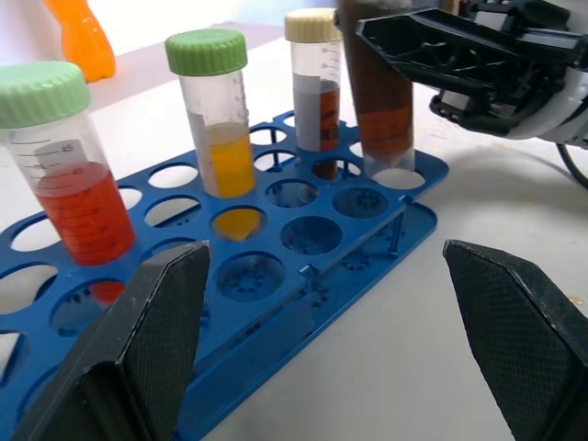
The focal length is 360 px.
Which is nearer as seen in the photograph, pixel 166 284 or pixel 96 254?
pixel 166 284

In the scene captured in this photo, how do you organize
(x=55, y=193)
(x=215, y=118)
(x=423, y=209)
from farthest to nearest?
(x=423, y=209)
(x=215, y=118)
(x=55, y=193)

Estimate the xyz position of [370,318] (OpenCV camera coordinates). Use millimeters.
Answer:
(38, 49, 184)

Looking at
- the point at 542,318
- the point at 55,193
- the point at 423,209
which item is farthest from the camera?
the point at 423,209

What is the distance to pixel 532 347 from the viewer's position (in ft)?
0.22

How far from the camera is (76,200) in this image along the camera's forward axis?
14.6cm

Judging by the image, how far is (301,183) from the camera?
0.702ft

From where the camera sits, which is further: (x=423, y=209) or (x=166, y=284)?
(x=423, y=209)

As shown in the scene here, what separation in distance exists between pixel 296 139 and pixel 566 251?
0.581 ft

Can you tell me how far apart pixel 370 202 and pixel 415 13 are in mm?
91

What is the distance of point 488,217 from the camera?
9.44 inches

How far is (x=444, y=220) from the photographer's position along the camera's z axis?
0.788 ft

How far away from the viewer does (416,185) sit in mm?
208

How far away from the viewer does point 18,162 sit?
0.13 metres

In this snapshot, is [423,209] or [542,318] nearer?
[542,318]

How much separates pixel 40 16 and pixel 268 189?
1.768 ft

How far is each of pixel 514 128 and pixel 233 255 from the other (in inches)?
6.29

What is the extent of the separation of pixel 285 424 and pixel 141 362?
0.10 meters

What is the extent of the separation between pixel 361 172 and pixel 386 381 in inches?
4.57

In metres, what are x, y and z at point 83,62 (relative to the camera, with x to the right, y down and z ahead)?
(-0.299, -0.224, 0.503)

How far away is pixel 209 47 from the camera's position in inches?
6.06

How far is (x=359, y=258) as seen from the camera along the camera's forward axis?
20.8 centimetres

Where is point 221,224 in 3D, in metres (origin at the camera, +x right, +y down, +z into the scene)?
(-0.039, 0.002, 0.193)
